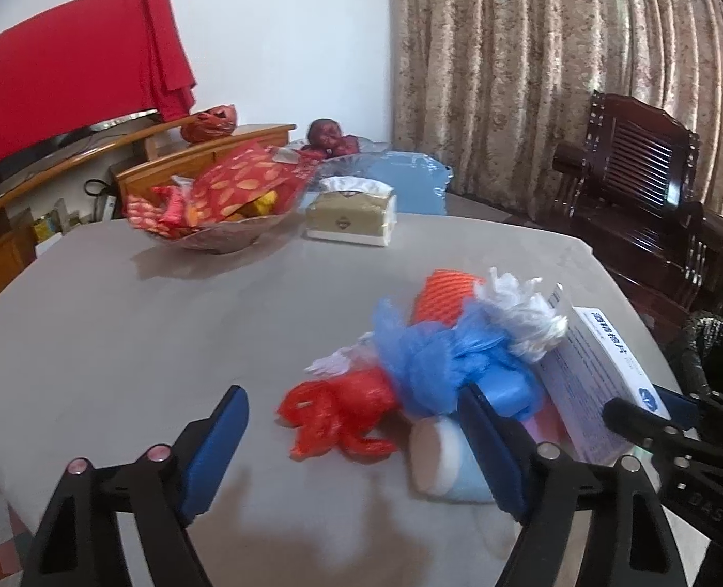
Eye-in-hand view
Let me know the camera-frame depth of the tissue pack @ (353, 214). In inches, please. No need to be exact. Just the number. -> 17
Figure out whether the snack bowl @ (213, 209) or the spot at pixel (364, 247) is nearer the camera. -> snack bowl @ (213, 209)
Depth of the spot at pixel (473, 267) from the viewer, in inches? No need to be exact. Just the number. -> 16
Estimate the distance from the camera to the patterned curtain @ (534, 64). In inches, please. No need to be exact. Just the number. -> 54
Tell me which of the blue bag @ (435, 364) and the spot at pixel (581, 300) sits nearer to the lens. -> blue bag @ (435, 364)
